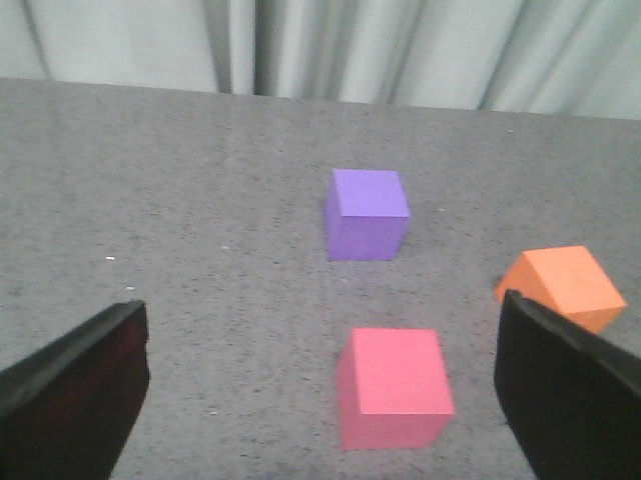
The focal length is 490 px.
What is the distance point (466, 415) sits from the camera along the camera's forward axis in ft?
1.188

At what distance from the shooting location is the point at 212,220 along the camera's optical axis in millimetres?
464

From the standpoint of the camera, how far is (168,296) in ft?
1.311

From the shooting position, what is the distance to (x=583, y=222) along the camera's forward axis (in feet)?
1.746

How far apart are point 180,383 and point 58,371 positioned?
0.303 metres

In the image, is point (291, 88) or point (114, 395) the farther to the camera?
point (291, 88)

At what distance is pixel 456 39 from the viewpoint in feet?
1.984

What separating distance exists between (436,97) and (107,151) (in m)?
0.416

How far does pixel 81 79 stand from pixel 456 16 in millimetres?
456

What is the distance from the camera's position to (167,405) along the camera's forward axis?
0.338 metres

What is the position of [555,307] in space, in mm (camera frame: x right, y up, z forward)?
(175, -67, 371)

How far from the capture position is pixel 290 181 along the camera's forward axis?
20.31 inches

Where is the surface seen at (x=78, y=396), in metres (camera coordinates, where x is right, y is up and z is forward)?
(-0.036, -0.027, 0.074)

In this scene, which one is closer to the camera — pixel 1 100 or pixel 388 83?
pixel 1 100

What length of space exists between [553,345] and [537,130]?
2.084 feet

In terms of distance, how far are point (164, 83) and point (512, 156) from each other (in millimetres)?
435

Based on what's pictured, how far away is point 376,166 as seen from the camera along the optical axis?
21.78 inches

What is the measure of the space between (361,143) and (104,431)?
52.0 centimetres

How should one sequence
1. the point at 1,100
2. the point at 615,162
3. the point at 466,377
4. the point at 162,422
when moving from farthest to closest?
the point at 615,162 > the point at 1,100 > the point at 466,377 > the point at 162,422

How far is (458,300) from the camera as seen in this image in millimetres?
435

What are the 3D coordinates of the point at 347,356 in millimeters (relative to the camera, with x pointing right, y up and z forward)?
(18, -97, 344)

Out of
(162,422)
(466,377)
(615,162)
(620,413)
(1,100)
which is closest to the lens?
(620,413)

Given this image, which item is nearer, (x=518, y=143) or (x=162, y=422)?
(x=162, y=422)
